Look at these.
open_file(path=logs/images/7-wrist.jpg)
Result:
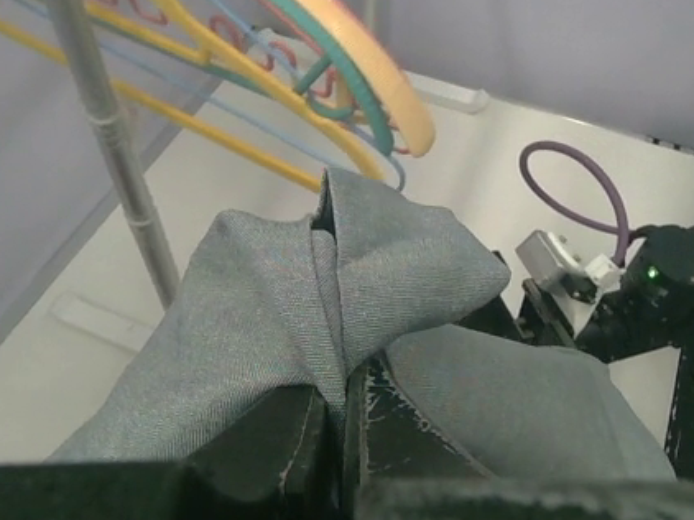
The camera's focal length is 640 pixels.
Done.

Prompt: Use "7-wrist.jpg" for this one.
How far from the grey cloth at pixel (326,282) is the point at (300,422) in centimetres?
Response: Just about 2.8cm.

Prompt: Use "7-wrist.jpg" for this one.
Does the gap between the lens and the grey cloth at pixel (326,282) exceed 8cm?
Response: yes

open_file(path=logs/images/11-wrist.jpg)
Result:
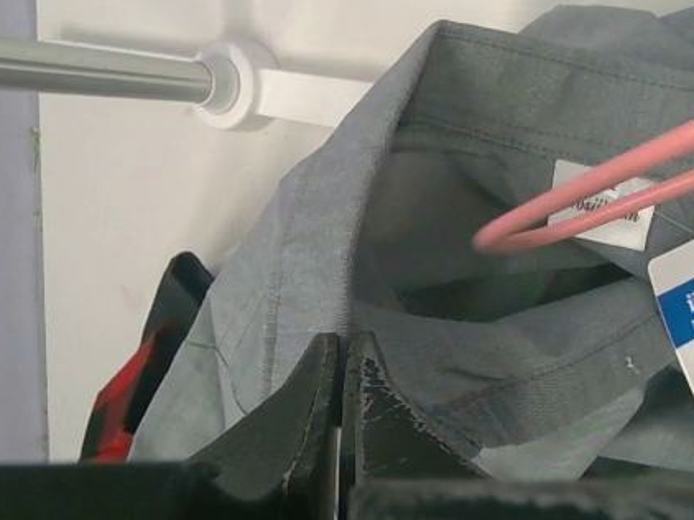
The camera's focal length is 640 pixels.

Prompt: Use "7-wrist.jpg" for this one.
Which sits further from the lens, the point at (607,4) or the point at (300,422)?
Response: It would be the point at (607,4).

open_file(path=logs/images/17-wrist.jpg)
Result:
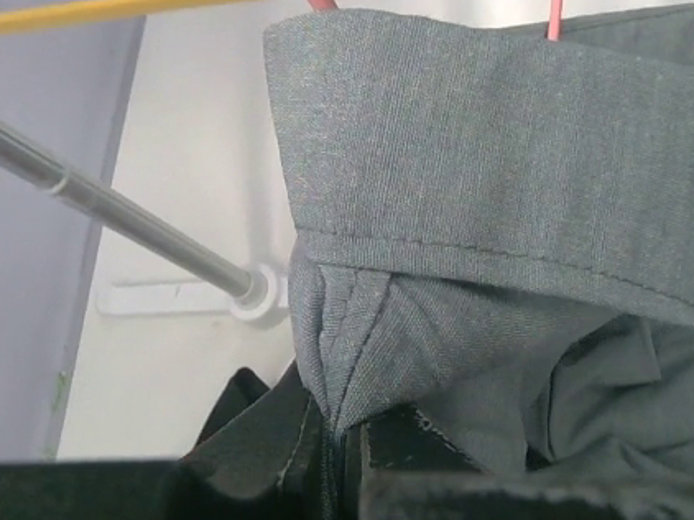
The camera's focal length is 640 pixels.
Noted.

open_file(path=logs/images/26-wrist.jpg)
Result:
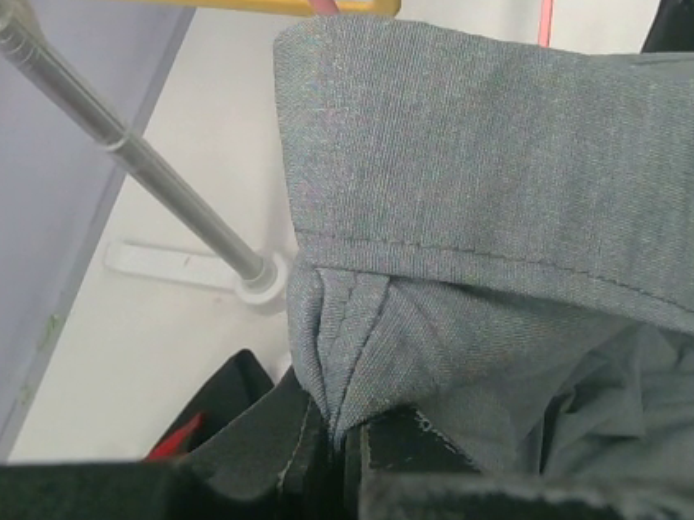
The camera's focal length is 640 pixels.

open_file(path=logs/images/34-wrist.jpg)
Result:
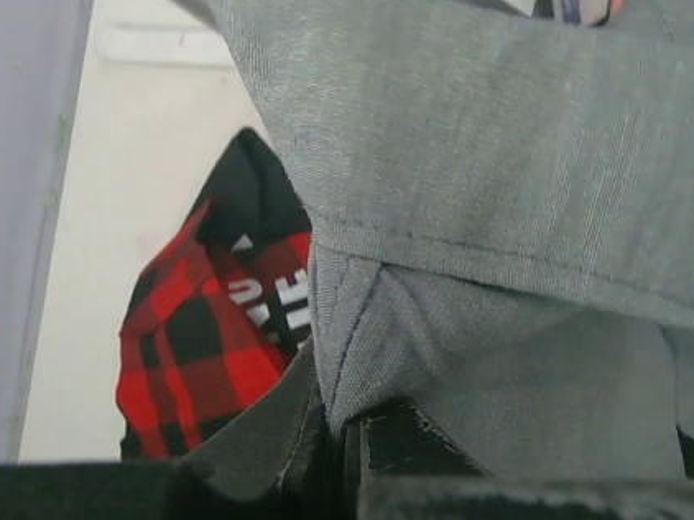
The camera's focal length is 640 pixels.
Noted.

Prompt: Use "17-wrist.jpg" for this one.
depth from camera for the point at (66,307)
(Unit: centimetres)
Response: The camera is 73.1cm from the point at (66,307).

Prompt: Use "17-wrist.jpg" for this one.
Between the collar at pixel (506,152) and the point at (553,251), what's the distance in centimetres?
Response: My estimate is 1.7cm.

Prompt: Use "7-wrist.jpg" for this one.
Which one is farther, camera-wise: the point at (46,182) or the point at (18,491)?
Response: The point at (46,182) sits farther back.

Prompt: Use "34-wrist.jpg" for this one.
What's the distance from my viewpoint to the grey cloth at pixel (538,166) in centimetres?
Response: Maybe 10.1cm.

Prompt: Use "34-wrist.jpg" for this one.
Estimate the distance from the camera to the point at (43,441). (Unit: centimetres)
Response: 66.5cm.

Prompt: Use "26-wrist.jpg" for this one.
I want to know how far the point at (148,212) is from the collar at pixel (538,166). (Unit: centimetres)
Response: Straight line: 66.5cm.

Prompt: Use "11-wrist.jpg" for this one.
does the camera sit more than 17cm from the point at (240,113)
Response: yes

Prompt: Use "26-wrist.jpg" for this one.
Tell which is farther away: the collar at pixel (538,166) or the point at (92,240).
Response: The point at (92,240) sits farther back.

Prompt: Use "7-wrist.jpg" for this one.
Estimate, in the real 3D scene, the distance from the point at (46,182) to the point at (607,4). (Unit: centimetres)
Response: Best guess: 74.0cm.

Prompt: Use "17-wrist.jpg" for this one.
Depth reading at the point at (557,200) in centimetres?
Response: Somewhere near 10.0cm.

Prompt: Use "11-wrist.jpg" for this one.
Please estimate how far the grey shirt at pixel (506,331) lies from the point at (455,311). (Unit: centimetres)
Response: Around 3.5cm, point to point.

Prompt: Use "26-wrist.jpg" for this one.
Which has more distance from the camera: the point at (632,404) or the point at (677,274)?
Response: The point at (632,404) is the more distant one.

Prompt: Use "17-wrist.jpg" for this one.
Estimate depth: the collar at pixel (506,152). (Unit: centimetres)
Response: Roughly 9.9cm from the viewpoint.

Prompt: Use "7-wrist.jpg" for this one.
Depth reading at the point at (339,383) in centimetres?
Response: Roughly 10.7cm from the viewpoint.

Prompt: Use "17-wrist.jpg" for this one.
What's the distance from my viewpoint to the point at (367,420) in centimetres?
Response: The camera is 9.3cm from the point at (367,420).

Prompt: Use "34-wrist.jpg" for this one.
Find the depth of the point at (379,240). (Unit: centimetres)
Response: It's 10.1cm away.

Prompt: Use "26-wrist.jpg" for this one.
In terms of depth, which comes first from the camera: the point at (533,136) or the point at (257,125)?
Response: Going with the point at (533,136).

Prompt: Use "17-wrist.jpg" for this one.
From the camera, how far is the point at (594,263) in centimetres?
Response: Roughly 10.0cm.

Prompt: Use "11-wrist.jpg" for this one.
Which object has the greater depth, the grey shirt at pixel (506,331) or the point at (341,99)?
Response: The point at (341,99) is further.

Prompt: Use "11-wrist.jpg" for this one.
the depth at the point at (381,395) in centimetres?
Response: It's roughly 10.2cm from the lens.

